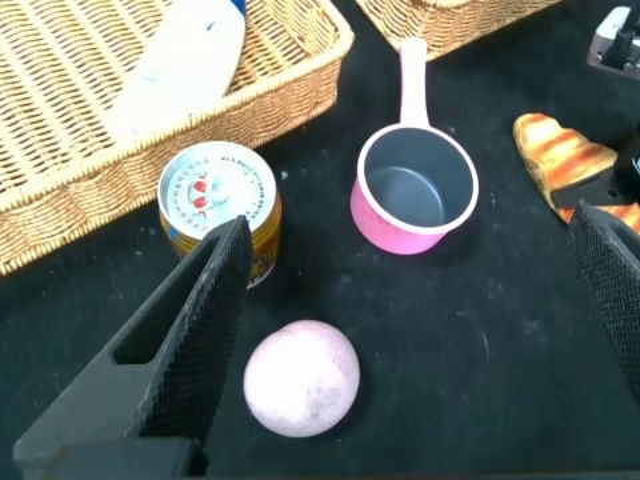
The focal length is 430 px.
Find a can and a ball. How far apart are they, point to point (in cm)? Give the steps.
Can: at (216, 179), depth ≈ 23.3 cm
Ball: at (302, 371), depth ≈ 24.2 cm
Difference across the image ≈ 11.6 cm
Depth difference = 24.2 − 23.3 = 0.9 cm
Straight-line distance = √(difference across the image² + depth difference²) = √(11.6² + 0.9²) = 11.6 cm
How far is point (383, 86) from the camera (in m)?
0.394
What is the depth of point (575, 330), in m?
0.346
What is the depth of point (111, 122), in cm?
28.4
